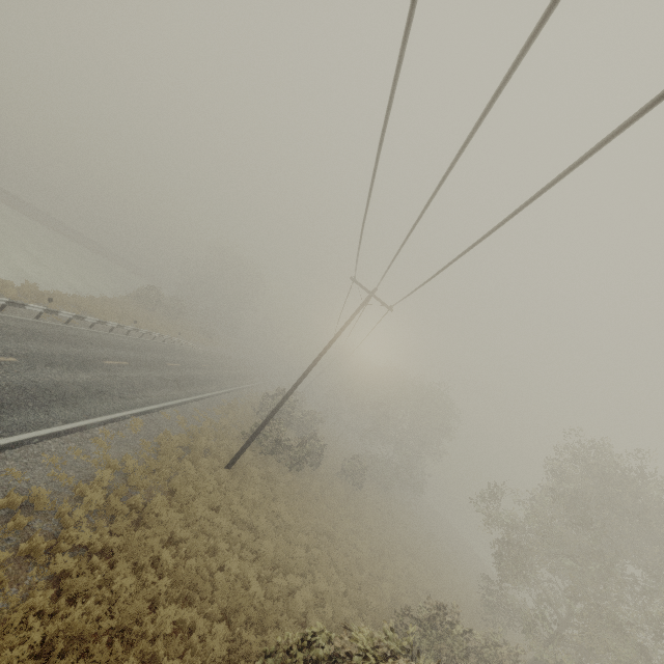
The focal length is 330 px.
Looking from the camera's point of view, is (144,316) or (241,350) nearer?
(144,316)

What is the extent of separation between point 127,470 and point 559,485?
77.0 feet

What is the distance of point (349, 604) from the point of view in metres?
13.7

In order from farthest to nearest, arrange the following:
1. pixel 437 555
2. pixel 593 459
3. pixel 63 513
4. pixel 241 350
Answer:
pixel 241 350
pixel 437 555
pixel 593 459
pixel 63 513

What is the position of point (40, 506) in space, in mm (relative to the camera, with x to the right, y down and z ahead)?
(-7122, 4278, 8125)

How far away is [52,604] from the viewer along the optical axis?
21.9 ft

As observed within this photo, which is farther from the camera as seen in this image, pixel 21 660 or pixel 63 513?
pixel 63 513

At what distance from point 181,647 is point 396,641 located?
4803mm

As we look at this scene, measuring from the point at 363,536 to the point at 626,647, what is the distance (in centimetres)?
1252

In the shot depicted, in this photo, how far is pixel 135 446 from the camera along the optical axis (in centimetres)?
1333

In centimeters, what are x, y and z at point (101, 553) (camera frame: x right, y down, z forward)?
(-588, 565, 846)

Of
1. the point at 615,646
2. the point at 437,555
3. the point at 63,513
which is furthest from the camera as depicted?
the point at 437,555

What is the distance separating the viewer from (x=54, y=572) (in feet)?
23.1

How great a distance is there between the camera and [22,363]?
1252 cm

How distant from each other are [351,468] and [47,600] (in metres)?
26.0

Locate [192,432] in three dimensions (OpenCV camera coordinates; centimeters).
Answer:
(-724, 519, 1722)

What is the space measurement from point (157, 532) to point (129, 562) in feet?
5.74

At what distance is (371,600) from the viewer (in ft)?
48.2

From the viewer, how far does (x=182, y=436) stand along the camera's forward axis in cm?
1602

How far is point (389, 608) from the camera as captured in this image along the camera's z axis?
15.3 meters

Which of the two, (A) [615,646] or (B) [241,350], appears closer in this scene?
(A) [615,646]
